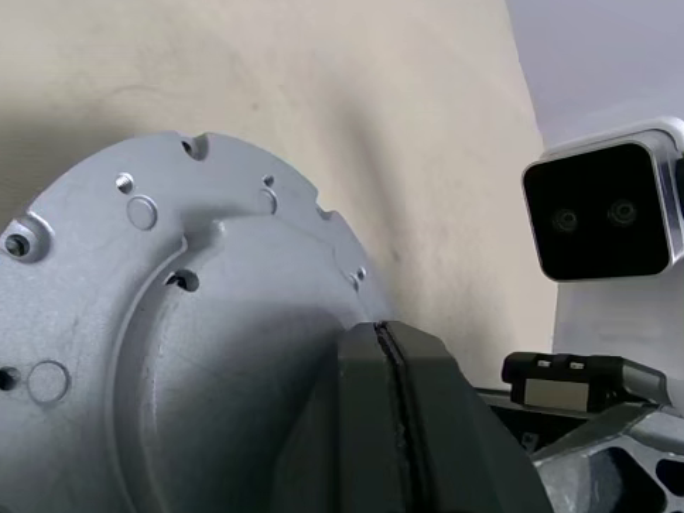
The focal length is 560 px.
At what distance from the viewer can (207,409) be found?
0.265 ft

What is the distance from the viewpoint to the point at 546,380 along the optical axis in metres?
0.157

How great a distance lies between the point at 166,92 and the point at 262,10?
67 millimetres

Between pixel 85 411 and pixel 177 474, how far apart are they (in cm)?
1.5

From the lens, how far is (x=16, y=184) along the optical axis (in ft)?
0.365

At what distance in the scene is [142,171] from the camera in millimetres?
90

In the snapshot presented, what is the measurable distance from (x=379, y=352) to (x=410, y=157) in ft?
0.672

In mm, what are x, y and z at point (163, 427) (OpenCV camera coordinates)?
(-25, 24, 75)

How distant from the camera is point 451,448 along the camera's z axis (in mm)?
63

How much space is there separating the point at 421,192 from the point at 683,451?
18.4 centimetres

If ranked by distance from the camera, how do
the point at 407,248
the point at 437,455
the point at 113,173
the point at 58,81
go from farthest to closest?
the point at 407,248 > the point at 58,81 > the point at 113,173 > the point at 437,455

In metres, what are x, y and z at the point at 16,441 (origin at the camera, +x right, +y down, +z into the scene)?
(-0.040, 0.023, 0.066)

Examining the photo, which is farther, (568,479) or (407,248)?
(407,248)

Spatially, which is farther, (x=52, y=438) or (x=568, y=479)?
(x=568, y=479)

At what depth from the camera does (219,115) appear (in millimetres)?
170

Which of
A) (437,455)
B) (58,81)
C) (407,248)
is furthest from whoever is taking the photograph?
(407,248)

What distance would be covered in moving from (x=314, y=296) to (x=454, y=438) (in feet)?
0.153

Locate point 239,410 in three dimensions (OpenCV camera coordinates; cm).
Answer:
(-1.6, 2.4, 8.5)

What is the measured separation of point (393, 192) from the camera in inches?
10.01

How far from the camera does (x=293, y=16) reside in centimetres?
21.8

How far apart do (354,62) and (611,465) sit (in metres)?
0.198

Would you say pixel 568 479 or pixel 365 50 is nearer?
pixel 568 479

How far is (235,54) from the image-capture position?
18.3cm
